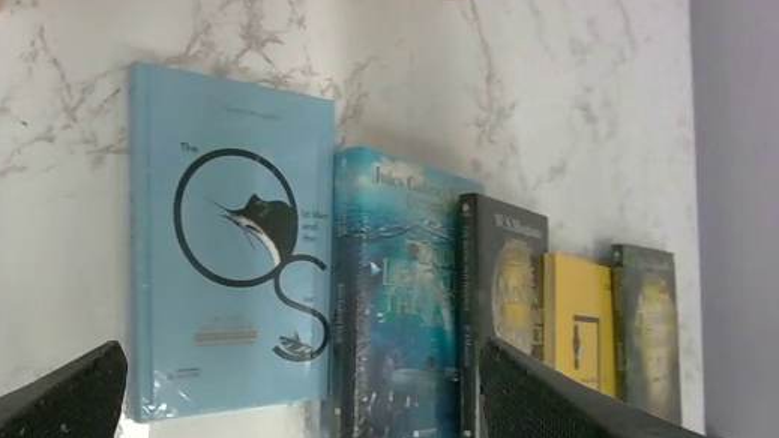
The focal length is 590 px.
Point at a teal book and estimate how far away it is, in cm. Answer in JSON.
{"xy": [230, 155], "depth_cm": 38.1}
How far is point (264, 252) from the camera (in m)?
0.392
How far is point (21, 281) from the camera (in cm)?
32.3
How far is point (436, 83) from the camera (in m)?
0.512
